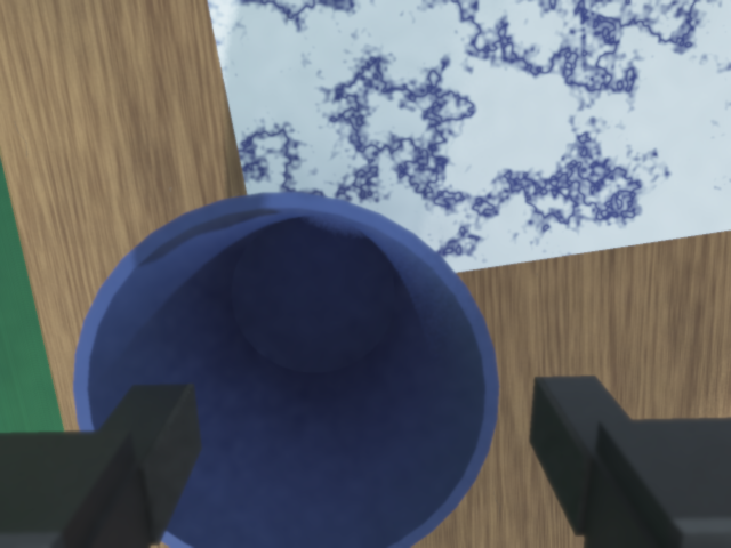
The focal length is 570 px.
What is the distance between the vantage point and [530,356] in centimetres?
21.4

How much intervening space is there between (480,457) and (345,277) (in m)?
0.09

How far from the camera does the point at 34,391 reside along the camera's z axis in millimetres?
608

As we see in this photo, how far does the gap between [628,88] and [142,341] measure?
0.557 ft

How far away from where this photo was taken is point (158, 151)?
0.19 metres

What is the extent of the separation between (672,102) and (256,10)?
0.459ft

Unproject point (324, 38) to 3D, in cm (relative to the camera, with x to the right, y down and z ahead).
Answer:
(-1.3, -7.6, 18.4)

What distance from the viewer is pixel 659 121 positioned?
0.632 feet

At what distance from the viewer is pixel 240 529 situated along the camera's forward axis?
0.461 ft

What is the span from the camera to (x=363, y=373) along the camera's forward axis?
19.8cm

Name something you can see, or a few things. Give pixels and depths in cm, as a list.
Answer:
- cup (300,371): 20.8 cm

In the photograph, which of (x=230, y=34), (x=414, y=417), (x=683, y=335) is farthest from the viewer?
(x=683, y=335)

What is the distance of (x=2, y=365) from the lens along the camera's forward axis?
1.834 feet

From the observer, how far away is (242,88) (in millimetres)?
187

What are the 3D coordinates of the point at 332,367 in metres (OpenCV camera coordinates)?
(-0.012, 0.034, 0.207)

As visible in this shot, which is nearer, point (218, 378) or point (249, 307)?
point (218, 378)

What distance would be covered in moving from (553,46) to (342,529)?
159 millimetres
